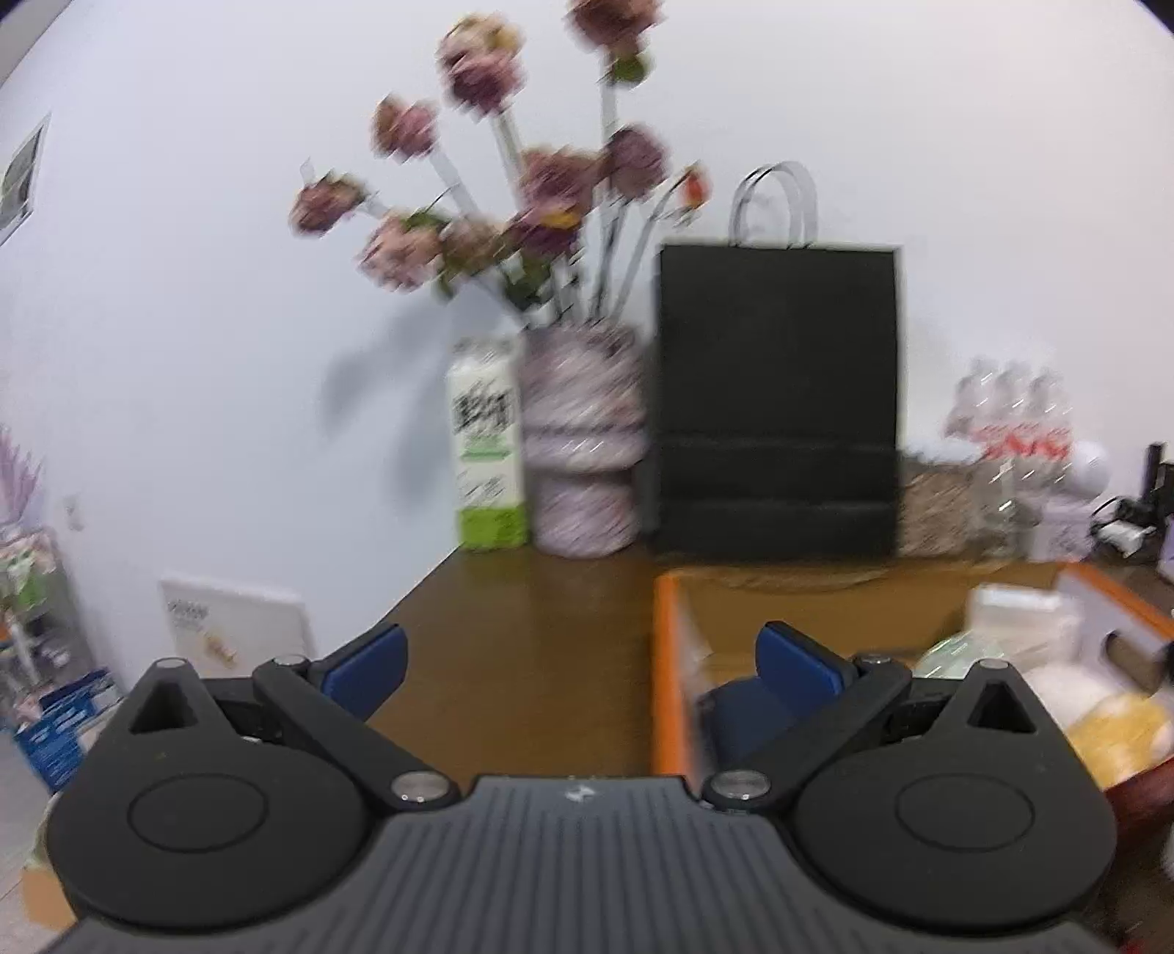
### Tell me the distance from the viewpoint to the milk carton. (Unit: mm)
~581 mm.

### What is the longest dimension of the milk carton (mm)?
~237 mm.

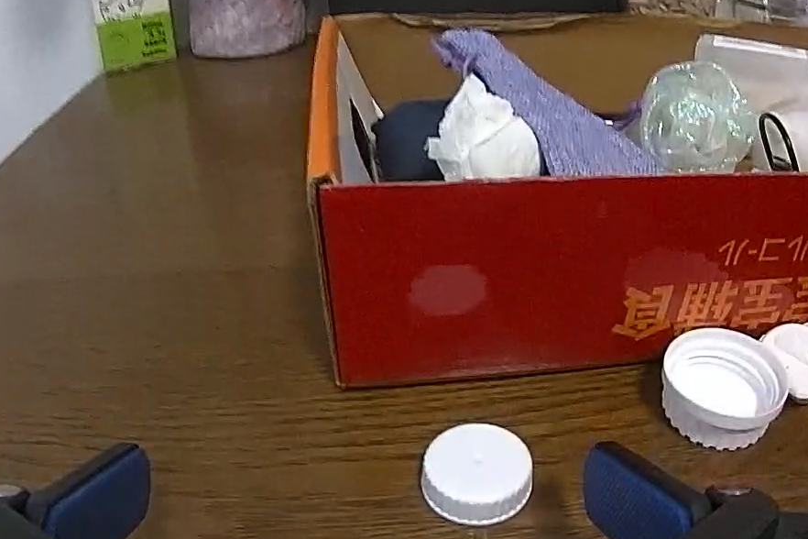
### Tell me the distance from the viewpoint to the white cap near (x=477, y=467). (Unit: mm)
~175 mm.

